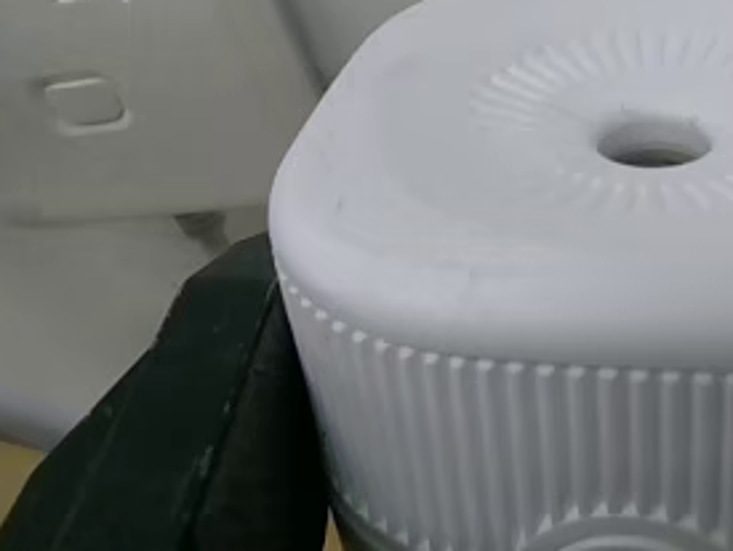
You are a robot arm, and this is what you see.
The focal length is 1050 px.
depth to the spot at column 465, row 153 (cm)	7.7
more distant: the spot at column 425, row 38 or the spot at column 289, row 230	spot at column 425, row 38
depth at the spot at column 547, row 11 (cm)	9.7
distance from camera to the spot at column 569, row 99 (cm)	8.4
